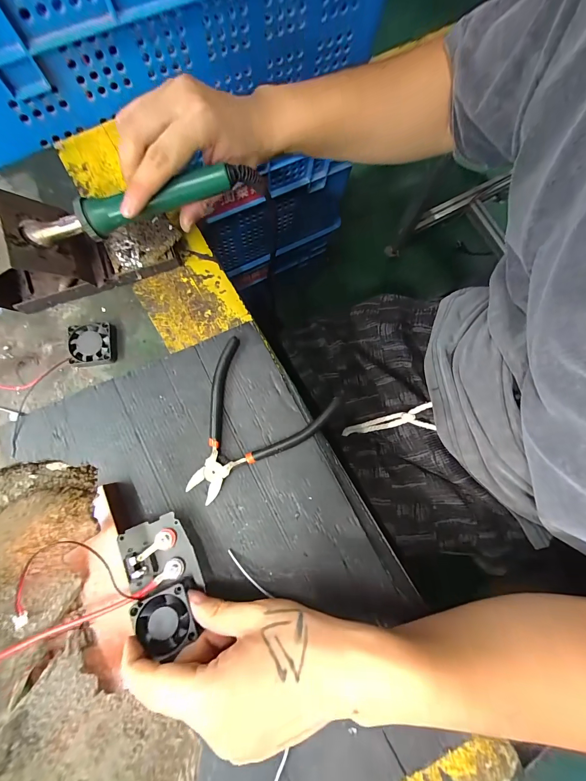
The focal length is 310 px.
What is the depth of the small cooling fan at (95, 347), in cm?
30.6
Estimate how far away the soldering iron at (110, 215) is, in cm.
25.9
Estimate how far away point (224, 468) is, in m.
0.286
